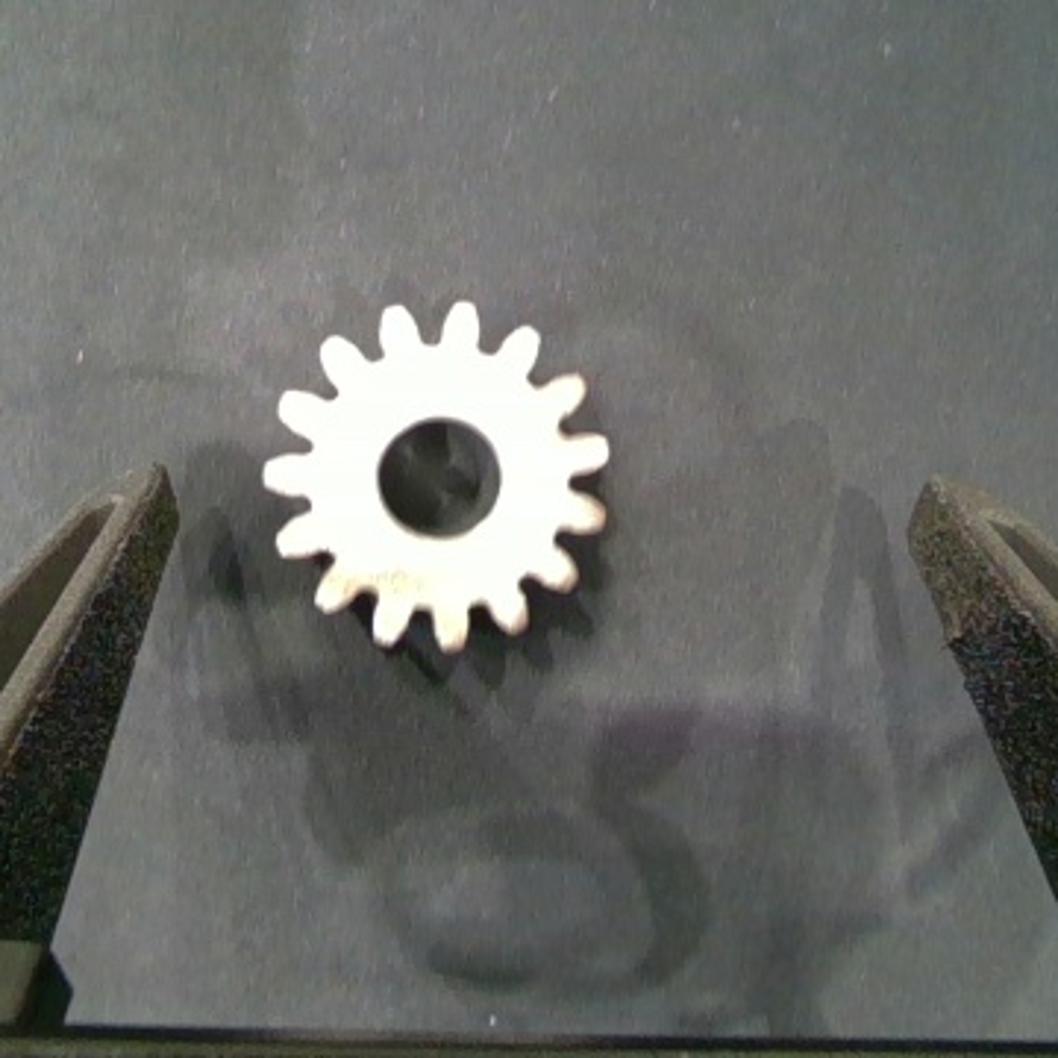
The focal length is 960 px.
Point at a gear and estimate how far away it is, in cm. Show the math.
Location: (427, 571)
Endpoints: (265, 477), (574, 477)
Size in the image = 574 - 265 = 309 px
Real size ≈ 3.8 cm
Depth = focal length * real size / size in the image = 960 * 3.8 / 309 = 11.8 cm
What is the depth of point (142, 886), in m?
0.142
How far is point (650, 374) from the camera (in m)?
0.145
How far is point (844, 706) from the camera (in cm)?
15.2
